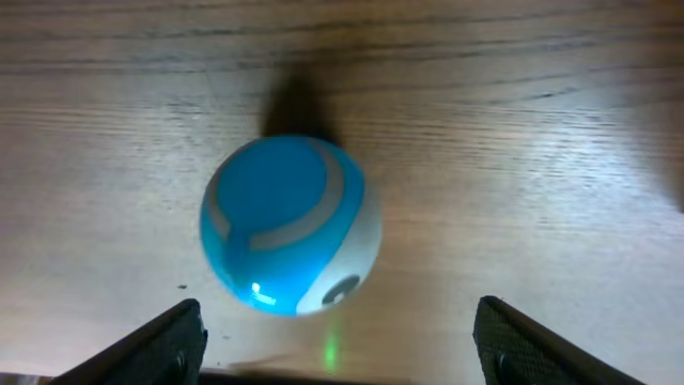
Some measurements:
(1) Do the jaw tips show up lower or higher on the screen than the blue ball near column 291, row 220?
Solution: lower
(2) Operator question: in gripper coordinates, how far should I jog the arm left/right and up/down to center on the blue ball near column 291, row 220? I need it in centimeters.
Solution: left by 1.3 cm; up by 2.5 cm
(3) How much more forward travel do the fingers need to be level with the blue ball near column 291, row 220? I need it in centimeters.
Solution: around 1.0 cm
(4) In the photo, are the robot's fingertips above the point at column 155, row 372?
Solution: yes
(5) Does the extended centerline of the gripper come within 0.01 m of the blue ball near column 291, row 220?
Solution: no
